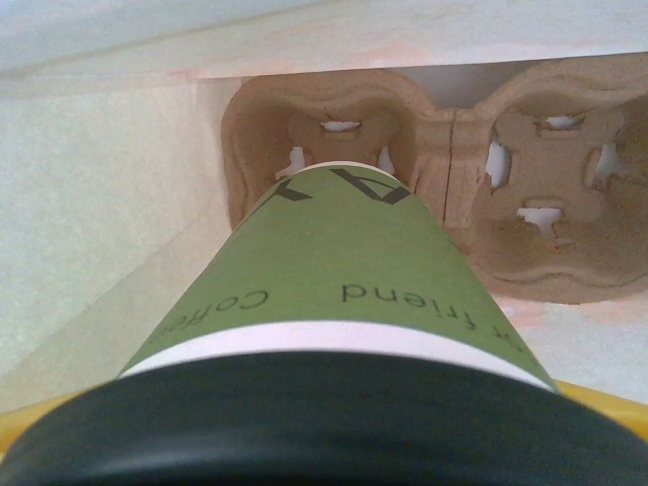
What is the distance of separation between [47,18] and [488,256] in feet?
0.912

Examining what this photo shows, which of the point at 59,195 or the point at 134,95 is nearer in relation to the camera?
the point at 134,95

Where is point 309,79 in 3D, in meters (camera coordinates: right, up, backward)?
(-0.005, 0.084, -0.203)

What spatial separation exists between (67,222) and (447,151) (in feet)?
0.825

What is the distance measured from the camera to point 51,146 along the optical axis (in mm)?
252

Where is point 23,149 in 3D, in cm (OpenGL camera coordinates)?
(-19.2, 6.2, -25.6)

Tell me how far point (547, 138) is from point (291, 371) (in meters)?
0.207

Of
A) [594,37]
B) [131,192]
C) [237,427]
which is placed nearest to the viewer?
[237,427]

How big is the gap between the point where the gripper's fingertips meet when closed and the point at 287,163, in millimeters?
165

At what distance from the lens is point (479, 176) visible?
21.0cm

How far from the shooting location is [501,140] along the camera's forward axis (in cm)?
20.8

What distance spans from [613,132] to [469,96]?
7.3 centimetres

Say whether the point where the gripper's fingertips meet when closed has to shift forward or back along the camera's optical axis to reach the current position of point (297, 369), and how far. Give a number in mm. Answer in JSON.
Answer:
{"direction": "back", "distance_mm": 41}

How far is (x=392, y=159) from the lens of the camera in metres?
0.224

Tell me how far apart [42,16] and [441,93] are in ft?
0.730

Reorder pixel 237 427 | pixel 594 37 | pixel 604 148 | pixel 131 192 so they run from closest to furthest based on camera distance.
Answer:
pixel 237 427 → pixel 594 37 → pixel 604 148 → pixel 131 192

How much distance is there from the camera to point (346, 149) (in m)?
0.226

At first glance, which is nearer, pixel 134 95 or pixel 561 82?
pixel 561 82

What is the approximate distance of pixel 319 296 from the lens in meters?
0.068

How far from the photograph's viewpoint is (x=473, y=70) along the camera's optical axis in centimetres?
19.8

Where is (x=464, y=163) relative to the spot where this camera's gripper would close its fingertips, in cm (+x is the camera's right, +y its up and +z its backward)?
(7.4, 7.7, -11.4)

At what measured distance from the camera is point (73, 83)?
231mm

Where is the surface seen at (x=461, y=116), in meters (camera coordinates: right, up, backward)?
(0.071, 0.063, -0.197)

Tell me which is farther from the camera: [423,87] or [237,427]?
[423,87]

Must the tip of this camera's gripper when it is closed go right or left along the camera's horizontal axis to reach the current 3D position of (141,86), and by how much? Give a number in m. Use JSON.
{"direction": "left", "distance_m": 0.103}

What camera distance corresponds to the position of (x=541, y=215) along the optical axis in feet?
0.728

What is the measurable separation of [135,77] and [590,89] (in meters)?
0.236
